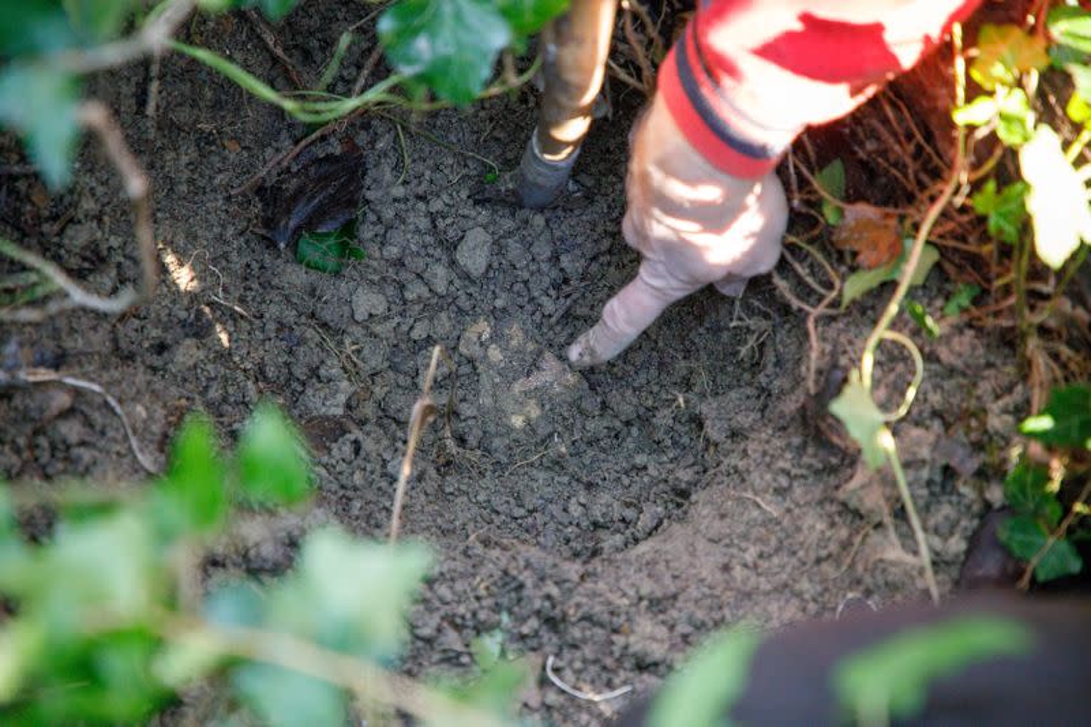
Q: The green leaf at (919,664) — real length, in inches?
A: around 3.6 in
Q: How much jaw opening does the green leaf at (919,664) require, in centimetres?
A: around 3.5 cm
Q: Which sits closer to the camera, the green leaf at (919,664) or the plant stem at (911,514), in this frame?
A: the green leaf
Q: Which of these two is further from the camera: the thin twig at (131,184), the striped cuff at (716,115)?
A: the striped cuff
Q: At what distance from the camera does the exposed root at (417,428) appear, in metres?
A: around 0.999 m
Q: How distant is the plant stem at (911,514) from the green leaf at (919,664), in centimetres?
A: around 29.7 cm
